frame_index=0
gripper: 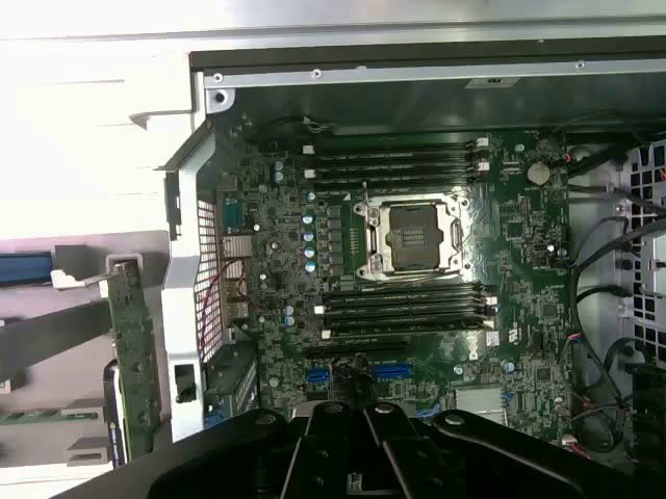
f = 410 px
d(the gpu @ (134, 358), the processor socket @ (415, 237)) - 24.9 centimetres
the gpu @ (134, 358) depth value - 31.5 centimetres
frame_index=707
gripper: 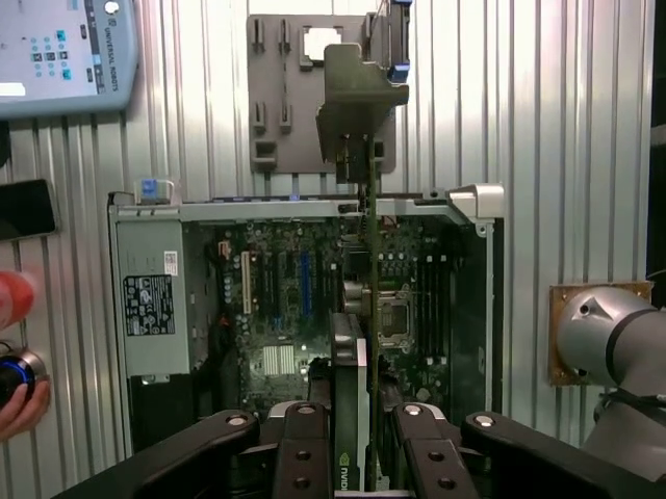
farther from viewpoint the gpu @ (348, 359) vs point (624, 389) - Point (624, 389)
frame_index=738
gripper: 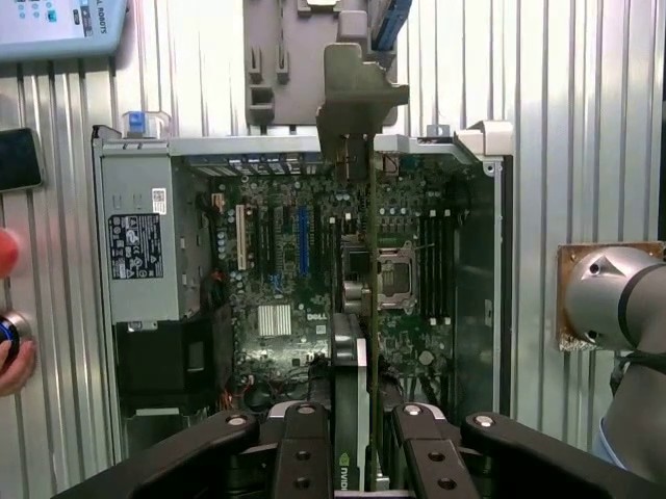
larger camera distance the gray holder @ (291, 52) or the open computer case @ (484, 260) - The gray holder
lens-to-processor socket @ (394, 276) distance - 56.4 centimetres
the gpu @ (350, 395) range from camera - 12.7 centimetres
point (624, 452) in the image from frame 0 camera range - 35.8 centimetres
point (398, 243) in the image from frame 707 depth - 58.5 centimetres
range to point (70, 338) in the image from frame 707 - 59.1 centimetres
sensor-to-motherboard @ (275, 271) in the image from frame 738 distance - 55.6 centimetres
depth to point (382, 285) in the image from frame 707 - 58.6 centimetres
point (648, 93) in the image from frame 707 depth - 61.8 centimetres
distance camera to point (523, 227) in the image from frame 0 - 36.3 centimetres
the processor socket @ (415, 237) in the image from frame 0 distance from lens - 35.8 centimetres
